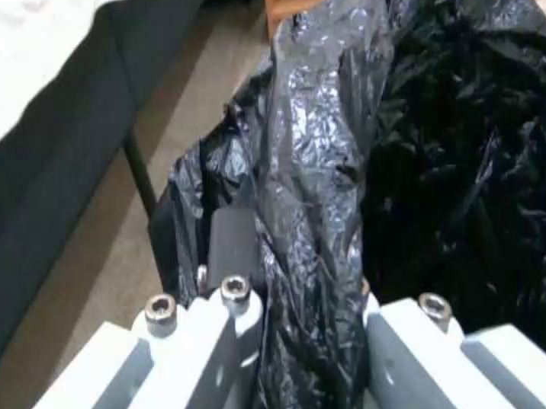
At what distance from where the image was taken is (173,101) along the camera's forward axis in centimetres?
98.0

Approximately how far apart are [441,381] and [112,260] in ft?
2.14

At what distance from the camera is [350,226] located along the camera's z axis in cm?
9.7

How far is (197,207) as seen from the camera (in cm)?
13.5

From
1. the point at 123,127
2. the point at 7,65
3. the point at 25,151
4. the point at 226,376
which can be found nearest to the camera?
the point at 226,376

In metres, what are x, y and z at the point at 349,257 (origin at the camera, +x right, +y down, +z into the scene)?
(0.019, 0.010, 0.094)

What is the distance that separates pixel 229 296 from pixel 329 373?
0.091 feet

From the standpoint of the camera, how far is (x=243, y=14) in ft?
4.32

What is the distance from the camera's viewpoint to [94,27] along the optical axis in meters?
0.44

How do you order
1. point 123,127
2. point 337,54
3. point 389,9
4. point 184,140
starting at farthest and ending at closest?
point 184,140
point 123,127
point 389,9
point 337,54

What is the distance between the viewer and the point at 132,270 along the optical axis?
618 mm

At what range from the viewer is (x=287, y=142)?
0.343 ft

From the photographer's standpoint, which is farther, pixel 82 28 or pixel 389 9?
pixel 82 28

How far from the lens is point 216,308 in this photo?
88 millimetres

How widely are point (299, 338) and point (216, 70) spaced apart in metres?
1.03

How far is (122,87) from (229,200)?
0.44 metres

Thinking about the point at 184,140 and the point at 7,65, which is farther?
the point at 184,140

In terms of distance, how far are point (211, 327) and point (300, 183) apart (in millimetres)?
37

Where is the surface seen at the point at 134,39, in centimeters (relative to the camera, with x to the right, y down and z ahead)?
(-20.6, -18.4, 53.4)

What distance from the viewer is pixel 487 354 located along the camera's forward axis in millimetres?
82

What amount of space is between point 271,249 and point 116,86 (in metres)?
0.46

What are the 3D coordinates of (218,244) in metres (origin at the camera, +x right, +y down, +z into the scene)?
(-0.016, 0.009, 0.107)

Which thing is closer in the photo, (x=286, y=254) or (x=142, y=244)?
(x=286, y=254)
